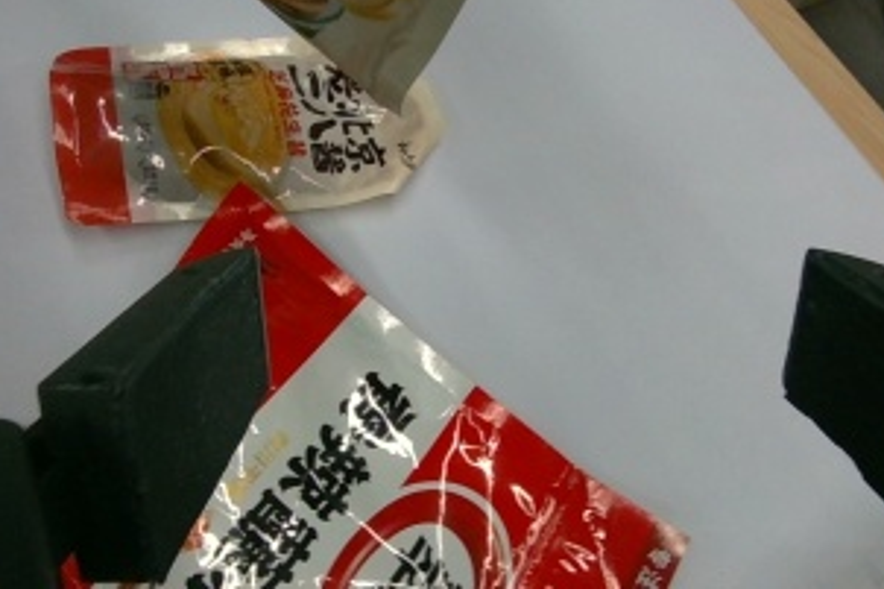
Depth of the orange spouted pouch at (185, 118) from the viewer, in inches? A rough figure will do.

10 inches

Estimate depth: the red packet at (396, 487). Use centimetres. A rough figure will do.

23 centimetres

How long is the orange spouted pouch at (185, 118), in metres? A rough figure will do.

0.16 metres

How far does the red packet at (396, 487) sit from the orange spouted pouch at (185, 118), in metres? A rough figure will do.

0.17 metres

